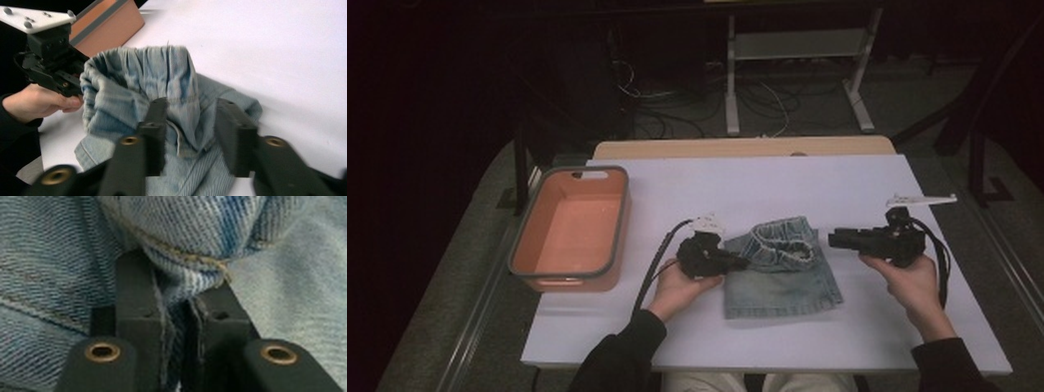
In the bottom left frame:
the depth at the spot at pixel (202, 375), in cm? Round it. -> Approx. 8 cm.
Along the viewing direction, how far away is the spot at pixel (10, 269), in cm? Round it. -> Approx. 8 cm.
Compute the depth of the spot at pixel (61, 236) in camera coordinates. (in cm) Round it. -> Approx. 9 cm.
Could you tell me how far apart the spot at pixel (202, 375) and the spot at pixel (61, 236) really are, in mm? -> Approx. 41 mm.
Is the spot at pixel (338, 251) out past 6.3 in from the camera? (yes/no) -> Yes.
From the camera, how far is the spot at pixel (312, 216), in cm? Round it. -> Approx. 23 cm.
